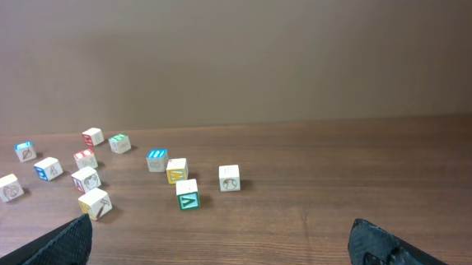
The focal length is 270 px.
From fingertips to the green-faced cube located at (x=187, y=194), what's the distance (millimetres)? Roughly is fine.
Answer: roughly 283 millimetres
How much space is there between your fingertips and the small wooden cube located at (x=94, y=201) (millimetres)? Roughly is fine.
Answer: roughly 330 millimetres
